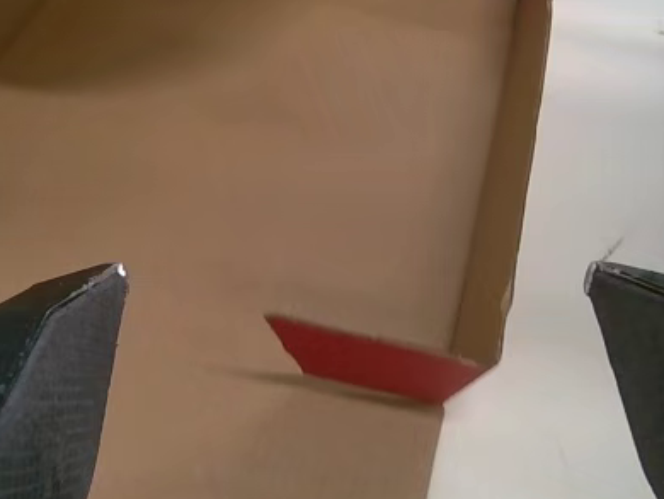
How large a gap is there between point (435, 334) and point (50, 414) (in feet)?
0.565

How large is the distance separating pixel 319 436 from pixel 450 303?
6.5cm

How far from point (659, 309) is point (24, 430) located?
0.244 ft

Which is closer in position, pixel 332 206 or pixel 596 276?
pixel 596 276

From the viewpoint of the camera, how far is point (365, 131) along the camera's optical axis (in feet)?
0.880

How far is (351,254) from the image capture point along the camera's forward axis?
24.1cm

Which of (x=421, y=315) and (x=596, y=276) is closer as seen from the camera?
(x=596, y=276)

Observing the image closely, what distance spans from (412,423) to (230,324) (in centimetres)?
6.7

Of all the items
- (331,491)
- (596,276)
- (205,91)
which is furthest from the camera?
(205,91)

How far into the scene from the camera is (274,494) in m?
0.199

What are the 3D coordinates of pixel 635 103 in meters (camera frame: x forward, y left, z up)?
(0.297, -0.133, 0.064)

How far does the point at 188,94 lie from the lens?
26.6 centimetres

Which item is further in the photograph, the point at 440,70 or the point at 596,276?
the point at 440,70

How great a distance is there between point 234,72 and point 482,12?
123mm

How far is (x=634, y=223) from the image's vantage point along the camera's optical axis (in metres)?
0.264

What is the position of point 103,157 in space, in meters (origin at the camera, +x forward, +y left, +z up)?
(0.250, 0.087, 0.035)

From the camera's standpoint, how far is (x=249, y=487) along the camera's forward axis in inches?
7.84

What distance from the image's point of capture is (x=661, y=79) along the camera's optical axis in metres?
0.306

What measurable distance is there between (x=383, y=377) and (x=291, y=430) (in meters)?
0.033

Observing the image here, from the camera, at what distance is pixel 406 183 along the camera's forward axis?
25.9 cm

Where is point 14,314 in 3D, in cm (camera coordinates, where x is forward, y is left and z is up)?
(7.5, 3.6, -0.7)

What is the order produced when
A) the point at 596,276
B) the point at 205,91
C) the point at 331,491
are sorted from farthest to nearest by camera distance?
the point at 205,91
the point at 331,491
the point at 596,276

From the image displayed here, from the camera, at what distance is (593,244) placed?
257mm
